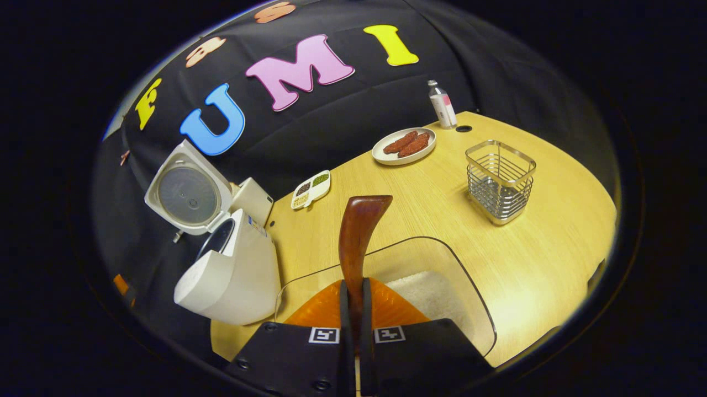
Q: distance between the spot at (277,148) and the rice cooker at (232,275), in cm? around 59.3 cm
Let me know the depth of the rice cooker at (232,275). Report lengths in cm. around 18.9 cm
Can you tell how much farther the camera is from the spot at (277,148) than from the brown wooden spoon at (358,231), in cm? around 52.7 cm
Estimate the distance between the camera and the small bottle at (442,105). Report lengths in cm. around 40.7 cm
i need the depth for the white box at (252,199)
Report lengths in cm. around 54.0 cm
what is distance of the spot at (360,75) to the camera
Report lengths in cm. around 50.9 cm
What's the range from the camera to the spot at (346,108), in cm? around 59.1 cm
